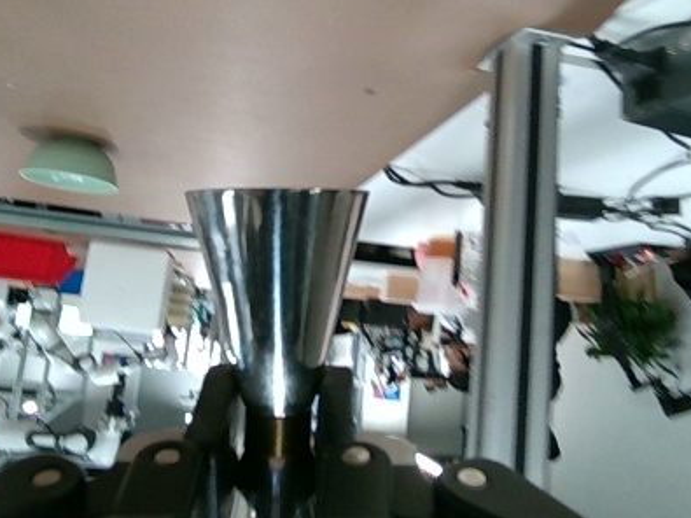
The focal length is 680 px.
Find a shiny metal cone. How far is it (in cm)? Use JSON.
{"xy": [277, 245], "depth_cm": 13.3}
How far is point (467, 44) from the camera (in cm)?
52.5
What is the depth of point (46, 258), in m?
2.466
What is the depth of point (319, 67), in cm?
60.2
